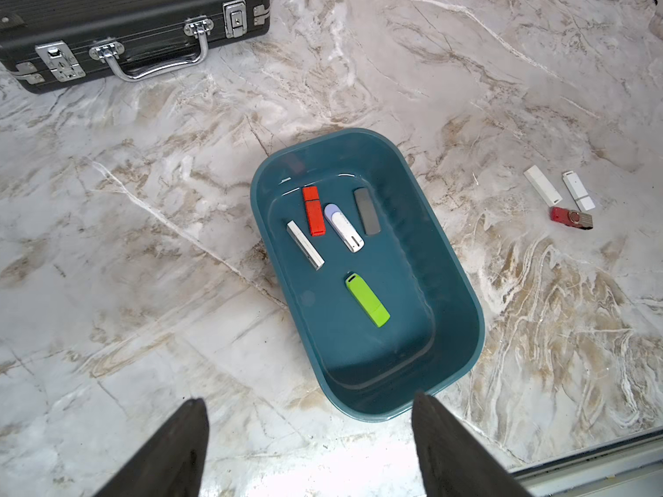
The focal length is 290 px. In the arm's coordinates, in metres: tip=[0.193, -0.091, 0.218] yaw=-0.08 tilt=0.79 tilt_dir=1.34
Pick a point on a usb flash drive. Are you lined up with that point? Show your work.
Usb flash drive: pixel (343, 226)
Spot straight below the gripper: (279, 363)
Error right in the image: about 0.065 m
Error up in the image: about 0.132 m
Image right, in the arm's axes = (cos(yaw), sin(yaw)) = (cos(-0.08), sin(-0.08)) = (0.997, -0.080)
Image up, in the arm's axes = (-sin(yaw), cos(yaw)) = (0.080, 0.997)
Move = error right * image right + error up * image up = 0.065 * (0.997, -0.080) + 0.132 * (0.080, 0.997) = (0.075, 0.126) m
Goal = tip + move = (0.193, -0.091) + (0.075, 0.126) = (0.268, 0.035) m
Length of the move = sqrt(0.075^2 + 0.126^2) = 0.147 m
Lined up (within 0.02 m)? 0.147 >= 0.02, so no
